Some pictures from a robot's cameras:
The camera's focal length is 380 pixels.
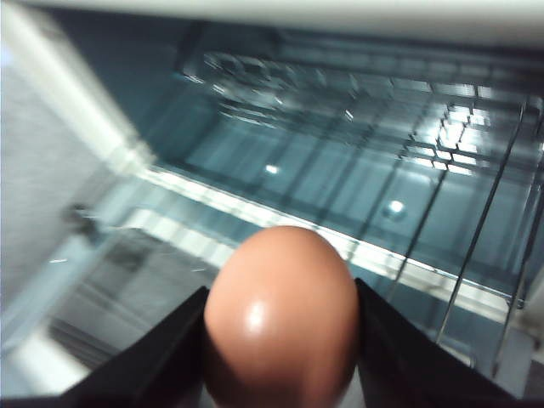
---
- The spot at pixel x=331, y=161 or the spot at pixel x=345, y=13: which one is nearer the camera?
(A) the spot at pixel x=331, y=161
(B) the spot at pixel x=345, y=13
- B
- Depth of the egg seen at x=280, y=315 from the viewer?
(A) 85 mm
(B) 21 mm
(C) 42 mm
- A
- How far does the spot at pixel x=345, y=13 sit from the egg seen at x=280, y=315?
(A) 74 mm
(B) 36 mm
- A
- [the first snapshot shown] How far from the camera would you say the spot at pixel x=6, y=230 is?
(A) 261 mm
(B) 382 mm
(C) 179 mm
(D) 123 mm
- B
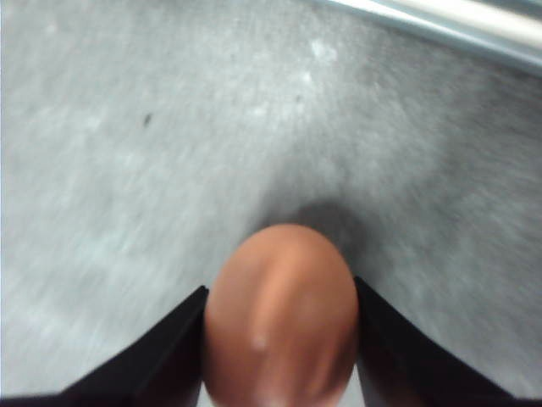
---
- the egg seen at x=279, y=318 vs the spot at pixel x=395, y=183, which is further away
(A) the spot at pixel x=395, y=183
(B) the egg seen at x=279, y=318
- A
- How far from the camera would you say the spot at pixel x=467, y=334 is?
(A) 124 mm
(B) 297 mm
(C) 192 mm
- A
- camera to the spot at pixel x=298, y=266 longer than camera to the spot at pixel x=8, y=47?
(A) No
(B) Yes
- A
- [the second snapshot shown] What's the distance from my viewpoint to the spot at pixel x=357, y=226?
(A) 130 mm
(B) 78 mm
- A
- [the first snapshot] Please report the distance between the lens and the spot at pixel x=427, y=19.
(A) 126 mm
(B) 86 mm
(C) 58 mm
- B
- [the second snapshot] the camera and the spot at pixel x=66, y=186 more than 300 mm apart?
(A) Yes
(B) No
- B
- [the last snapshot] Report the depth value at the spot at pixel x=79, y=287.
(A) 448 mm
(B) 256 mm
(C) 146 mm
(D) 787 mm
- C
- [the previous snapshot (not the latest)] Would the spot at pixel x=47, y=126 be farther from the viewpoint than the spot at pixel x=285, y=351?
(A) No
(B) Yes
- B
